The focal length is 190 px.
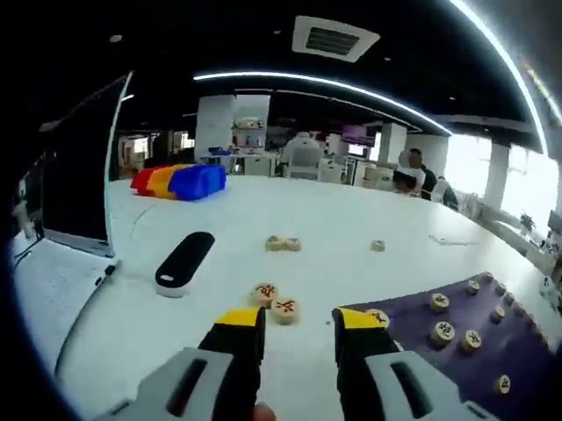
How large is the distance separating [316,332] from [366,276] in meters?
0.115

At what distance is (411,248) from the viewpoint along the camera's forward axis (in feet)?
1.024

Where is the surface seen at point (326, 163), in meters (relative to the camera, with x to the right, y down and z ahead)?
(0.505, -0.992, 2.795)

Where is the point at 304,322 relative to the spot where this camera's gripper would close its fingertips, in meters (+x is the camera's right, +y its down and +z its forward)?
(0.011, 0.036, 0.026)

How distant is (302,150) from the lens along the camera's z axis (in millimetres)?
2394

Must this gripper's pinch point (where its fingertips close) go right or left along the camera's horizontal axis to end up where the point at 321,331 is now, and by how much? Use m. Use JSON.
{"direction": "right", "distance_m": 0.026}

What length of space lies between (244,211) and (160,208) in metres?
0.218

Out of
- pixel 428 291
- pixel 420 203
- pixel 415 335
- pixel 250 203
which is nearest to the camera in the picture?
pixel 415 335

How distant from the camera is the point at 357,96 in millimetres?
3799

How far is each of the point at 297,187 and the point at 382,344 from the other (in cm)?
65.5

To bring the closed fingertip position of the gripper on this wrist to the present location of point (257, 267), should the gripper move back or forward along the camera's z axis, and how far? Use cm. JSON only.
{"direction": "forward", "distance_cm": 9.4}

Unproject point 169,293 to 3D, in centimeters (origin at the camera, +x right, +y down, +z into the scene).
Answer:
(-12.8, 6.9, 14.8)

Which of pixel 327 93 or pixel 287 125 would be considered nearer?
pixel 327 93

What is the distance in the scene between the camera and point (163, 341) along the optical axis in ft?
0.327

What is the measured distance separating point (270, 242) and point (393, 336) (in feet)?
0.650

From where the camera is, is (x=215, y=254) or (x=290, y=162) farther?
(x=290, y=162)

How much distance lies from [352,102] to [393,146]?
2210mm

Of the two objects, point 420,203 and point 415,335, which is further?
point 420,203

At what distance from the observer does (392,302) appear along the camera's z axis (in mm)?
177

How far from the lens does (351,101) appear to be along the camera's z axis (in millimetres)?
4202

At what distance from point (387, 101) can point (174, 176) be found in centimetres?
464.3

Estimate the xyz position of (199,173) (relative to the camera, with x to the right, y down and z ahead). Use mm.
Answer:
(-247, -139, 426)

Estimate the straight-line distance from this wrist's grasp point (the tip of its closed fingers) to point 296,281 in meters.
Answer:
0.082

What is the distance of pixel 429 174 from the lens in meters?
2.854

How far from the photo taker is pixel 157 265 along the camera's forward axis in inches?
7.22

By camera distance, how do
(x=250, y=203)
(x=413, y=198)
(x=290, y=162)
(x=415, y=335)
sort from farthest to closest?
1. (x=290, y=162)
2. (x=413, y=198)
3. (x=250, y=203)
4. (x=415, y=335)

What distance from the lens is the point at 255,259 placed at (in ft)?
0.773
